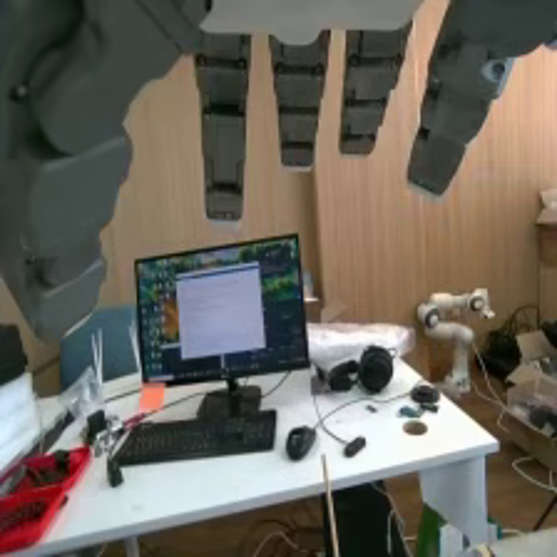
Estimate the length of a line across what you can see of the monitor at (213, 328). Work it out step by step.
Physical span ≈ 52.6 cm
Endpoints: (141, 334), (305, 321)
Span in pixels = √((305 − 141)² + (334 − 321)²) = 165 px
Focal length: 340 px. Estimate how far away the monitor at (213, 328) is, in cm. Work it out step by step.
Depth = focal length × physical span ÷ span in pixels = 340 × 52.6 ÷ 165 = 108.4 cm
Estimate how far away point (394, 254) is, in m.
2.711
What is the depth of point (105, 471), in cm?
88.0
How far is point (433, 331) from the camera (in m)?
2.556
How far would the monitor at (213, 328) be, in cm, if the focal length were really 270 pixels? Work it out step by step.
Depth = focal length × physical span ÷ span in pixels = 270 × 52.6 ÷ 165 = 86.1 cm
